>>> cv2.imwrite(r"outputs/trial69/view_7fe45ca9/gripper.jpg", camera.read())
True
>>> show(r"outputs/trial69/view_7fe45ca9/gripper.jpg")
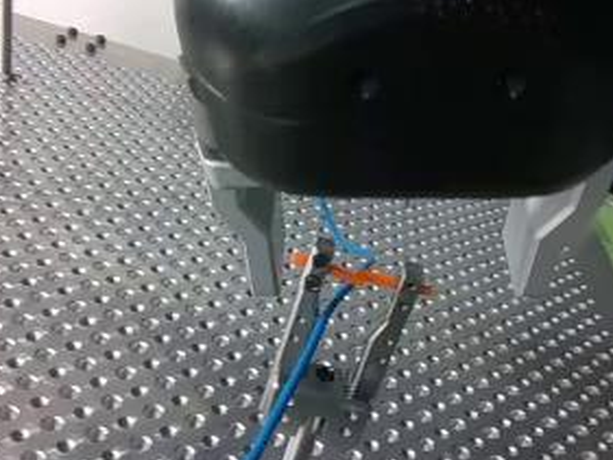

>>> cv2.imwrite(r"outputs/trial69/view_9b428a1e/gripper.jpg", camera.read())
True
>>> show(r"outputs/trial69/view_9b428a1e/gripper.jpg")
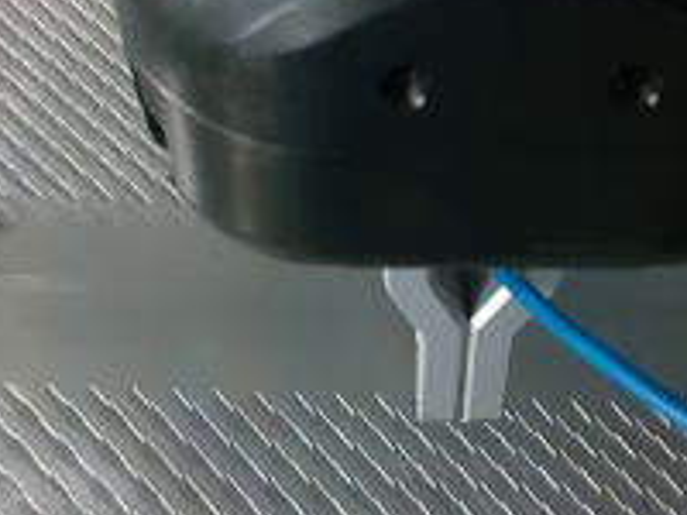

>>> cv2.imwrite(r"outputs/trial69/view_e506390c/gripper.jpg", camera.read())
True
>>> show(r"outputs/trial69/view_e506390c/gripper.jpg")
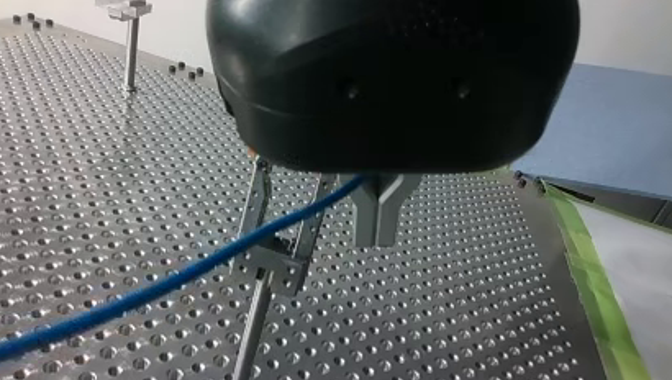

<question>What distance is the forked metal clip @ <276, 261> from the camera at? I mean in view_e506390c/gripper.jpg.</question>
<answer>200 millimetres</answer>
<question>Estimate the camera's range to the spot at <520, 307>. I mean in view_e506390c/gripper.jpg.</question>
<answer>438 millimetres</answer>
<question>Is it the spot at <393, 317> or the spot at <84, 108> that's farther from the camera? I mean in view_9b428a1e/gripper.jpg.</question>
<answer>The spot at <84, 108></answer>
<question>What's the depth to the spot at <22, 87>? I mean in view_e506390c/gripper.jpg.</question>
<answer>552 millimetres</answer>
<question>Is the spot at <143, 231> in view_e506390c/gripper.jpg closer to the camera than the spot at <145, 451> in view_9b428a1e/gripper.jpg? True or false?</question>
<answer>True</answer>
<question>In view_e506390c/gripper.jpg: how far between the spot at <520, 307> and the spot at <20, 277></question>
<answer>386 millimetres</answer>
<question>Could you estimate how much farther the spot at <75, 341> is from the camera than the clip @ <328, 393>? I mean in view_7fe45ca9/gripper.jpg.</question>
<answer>162 millimetres</answer>
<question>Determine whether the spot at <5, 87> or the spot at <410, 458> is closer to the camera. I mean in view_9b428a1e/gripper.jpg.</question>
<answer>The spot at <410, 458></answer>
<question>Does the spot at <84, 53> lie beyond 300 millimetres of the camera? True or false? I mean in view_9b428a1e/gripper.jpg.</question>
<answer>True</answer>
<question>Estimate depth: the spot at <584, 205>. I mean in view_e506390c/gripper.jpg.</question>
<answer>720 millimetres</answer>
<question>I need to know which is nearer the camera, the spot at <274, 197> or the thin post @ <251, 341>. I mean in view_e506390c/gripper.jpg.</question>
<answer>The thin post @ <251, 341></answer>
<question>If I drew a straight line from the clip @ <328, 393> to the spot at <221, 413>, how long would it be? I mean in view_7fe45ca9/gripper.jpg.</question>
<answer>163 millimetres</answer>
